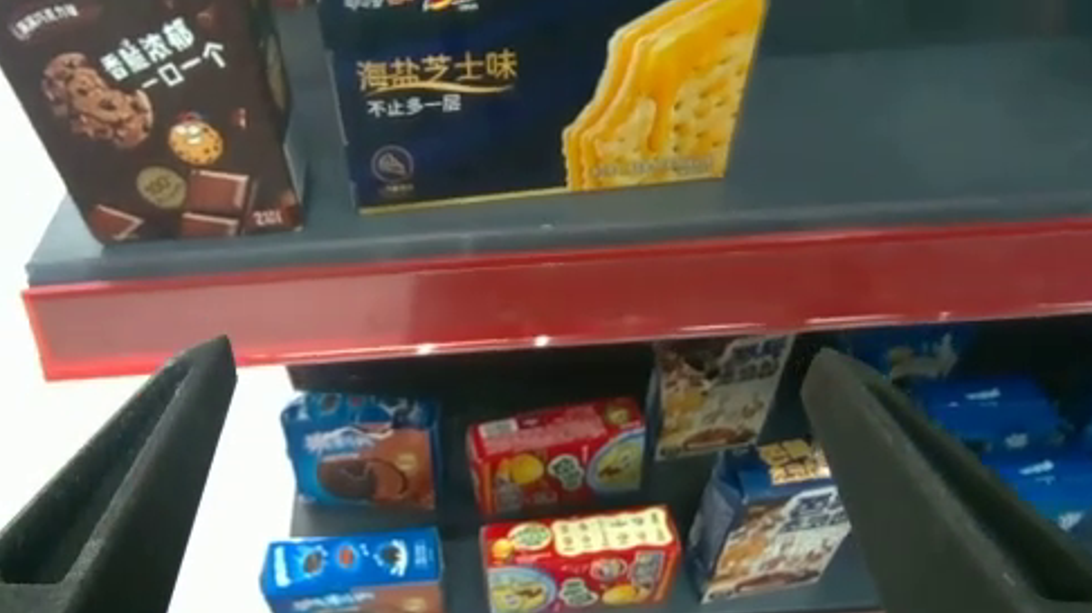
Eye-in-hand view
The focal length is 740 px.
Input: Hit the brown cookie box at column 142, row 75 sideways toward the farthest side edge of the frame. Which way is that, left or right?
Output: right
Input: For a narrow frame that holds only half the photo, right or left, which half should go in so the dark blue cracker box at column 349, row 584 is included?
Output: left
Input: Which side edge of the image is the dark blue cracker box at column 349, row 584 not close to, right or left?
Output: right
